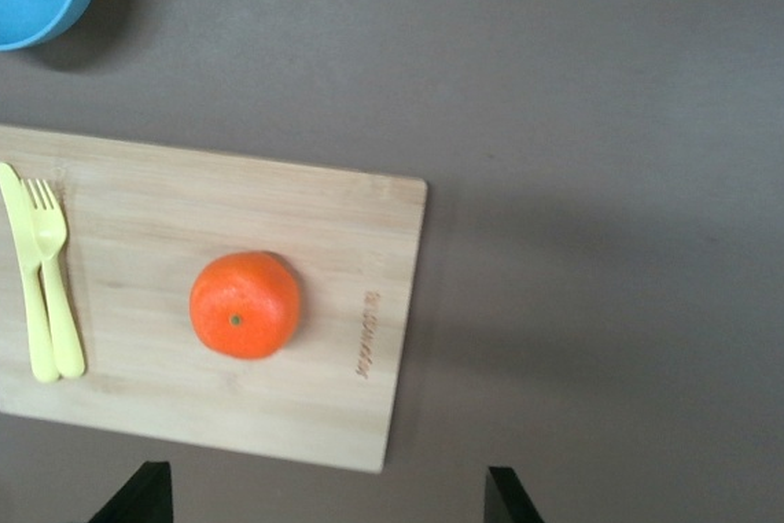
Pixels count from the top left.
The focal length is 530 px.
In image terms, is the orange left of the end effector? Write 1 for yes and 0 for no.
1

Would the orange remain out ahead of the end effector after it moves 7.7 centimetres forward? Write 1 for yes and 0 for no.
1

